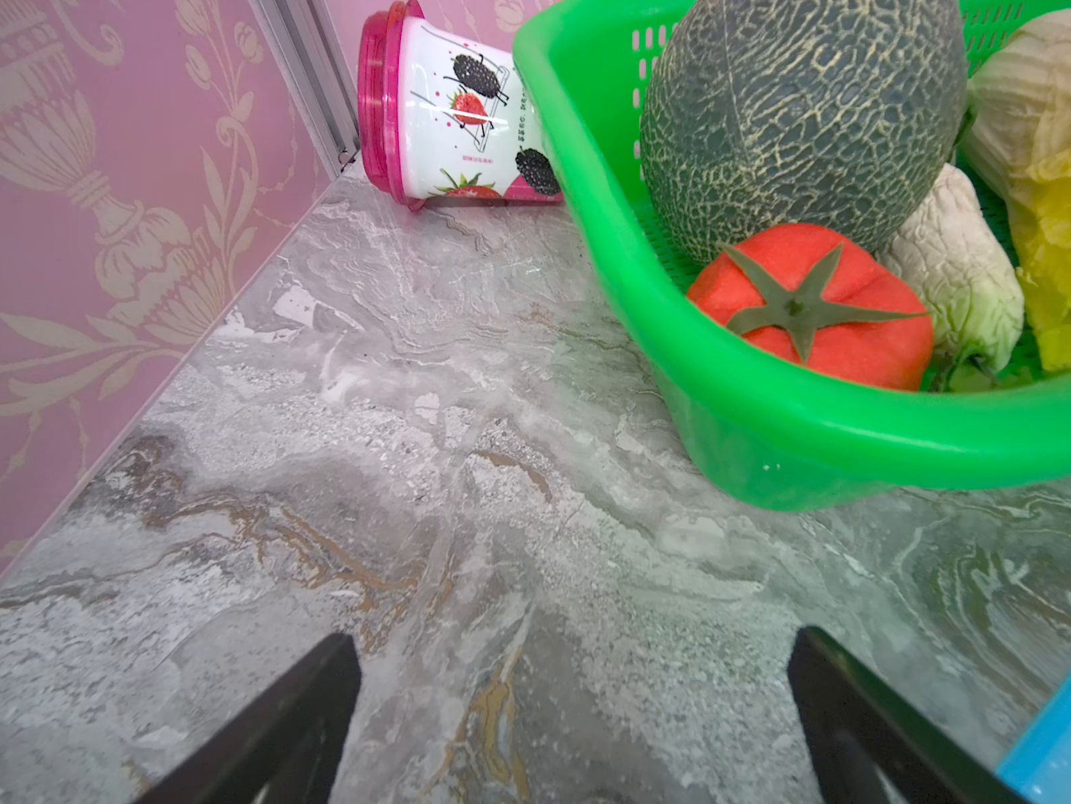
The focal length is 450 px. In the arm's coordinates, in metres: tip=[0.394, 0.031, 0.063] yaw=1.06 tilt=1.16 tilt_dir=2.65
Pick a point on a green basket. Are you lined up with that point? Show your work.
Green basket: at (796, 439)
Going straight down, the gripper lands at: (581, 693)
Gap right in the picture ≈ 0.038 m
Gap up in the picture ≈ 0.021 m
Picture right, in the arm's axes = (cos(yaw), sin(yaw)) = (cos(1.06), sin(1.06)) = (0.489, 0.872)
Picture up, in the arm's axes = (-sin(yaw), cos(yaw)) = (-0.872, 0.489)
Move = gap right × picture right + gap up × picture up = 0.038 × (0.489, 0.872) + 0.021 × (-0.872, 0.489) = (0.000, 0.043) m
New position = tip + move = (0.394, 0.031) + (0.000, 0.043) = (0.394, 0.074) m
Distance to move = √(0.000² + 0.043²) = 0.043 m
Lined up (within 0.02 m)? 0.043 ≥ 0.02, so no
